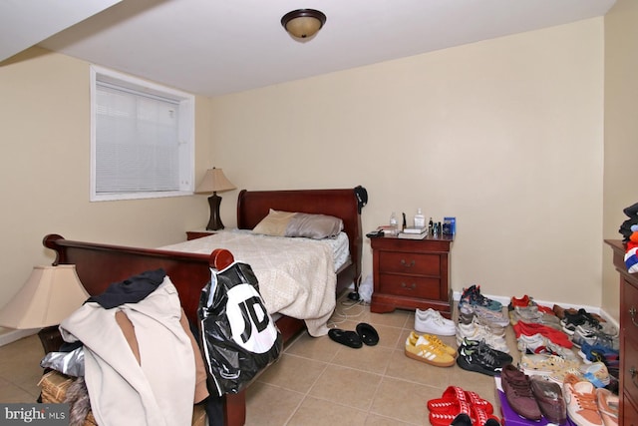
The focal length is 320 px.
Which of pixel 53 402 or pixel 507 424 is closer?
pixel 53 402

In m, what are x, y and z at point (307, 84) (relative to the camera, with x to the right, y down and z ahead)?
(-0.13, -1.44, 3.59)

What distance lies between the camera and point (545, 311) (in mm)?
2641

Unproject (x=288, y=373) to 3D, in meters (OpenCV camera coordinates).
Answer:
(-0.18, 0.97, 1.94)

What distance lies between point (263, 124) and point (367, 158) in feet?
4.55

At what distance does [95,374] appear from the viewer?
1.12 meters

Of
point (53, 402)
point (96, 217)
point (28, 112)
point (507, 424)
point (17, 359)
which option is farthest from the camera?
point (96, 217)

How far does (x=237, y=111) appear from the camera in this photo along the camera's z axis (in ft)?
13.3

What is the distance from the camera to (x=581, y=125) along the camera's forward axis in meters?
2.59

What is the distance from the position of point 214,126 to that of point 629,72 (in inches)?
159

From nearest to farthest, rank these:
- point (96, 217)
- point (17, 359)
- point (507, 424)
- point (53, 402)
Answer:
1. point (53, 402)
2. point (507, 424)
3. point (17, 359)
4. point (96, 217)

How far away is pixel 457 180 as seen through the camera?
299cm

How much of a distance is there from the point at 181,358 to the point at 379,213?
248cm

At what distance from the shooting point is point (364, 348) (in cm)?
224

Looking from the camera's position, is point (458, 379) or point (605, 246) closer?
point (458, 379)

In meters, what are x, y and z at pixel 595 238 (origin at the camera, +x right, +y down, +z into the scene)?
(2.23, 0.21, 2.59)

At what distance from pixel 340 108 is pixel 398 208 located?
48.4 inches

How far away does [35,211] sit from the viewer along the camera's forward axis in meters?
2.63

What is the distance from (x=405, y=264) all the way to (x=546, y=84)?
190cm

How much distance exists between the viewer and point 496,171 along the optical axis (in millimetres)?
2855

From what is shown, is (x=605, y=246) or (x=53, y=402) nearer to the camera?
(x=53, y=402)

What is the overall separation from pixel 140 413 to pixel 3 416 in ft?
2.55

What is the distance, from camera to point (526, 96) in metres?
2.72
